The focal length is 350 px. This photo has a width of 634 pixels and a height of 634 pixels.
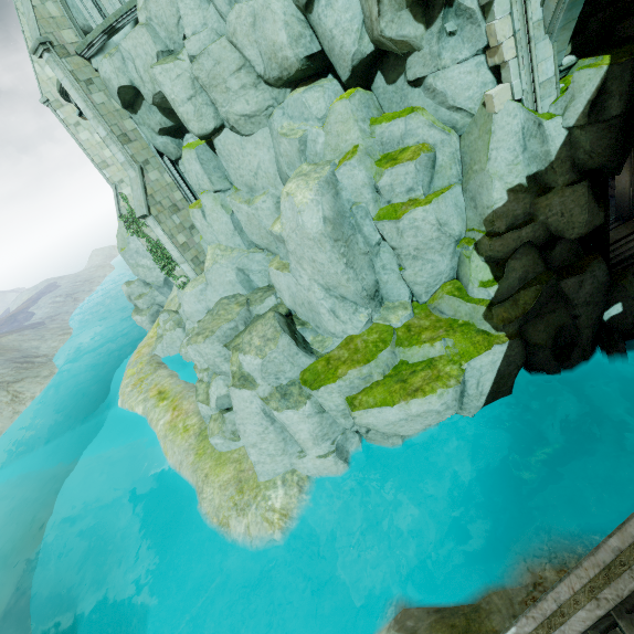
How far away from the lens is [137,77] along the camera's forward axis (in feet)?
44.3

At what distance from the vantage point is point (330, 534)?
11.0 meters

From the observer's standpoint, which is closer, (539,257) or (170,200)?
(539,257)

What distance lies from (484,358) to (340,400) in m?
4.45

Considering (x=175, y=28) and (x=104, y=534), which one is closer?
(x=175, y=28)

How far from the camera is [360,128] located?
34.7 ft

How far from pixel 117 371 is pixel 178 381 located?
1087 cm

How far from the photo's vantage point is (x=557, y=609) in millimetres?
4703

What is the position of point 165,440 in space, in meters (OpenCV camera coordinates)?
(-7.44, 6.07, 17.62)

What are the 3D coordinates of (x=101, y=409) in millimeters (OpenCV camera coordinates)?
(-17631, 7587, 29623)

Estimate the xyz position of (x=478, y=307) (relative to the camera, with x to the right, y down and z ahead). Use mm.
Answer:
(4797, -271, 10257)

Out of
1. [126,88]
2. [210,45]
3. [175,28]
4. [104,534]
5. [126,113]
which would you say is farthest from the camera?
[104,534]

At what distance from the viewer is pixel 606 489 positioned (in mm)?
8466

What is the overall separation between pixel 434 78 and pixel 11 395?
39487mm

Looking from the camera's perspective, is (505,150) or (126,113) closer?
(505,150)

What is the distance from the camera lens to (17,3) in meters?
17.6

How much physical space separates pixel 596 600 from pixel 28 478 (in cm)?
3361

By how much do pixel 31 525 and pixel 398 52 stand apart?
110 feet

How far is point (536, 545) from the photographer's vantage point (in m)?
8.12

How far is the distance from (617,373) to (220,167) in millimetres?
16397

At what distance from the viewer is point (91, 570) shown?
16277mm

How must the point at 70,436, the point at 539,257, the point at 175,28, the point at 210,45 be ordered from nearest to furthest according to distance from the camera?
1. the point at 539,257
2. the point at 210,45
3. the point at 175,28
4. the point at 70,436

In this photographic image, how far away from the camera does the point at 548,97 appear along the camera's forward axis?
27.3 feet
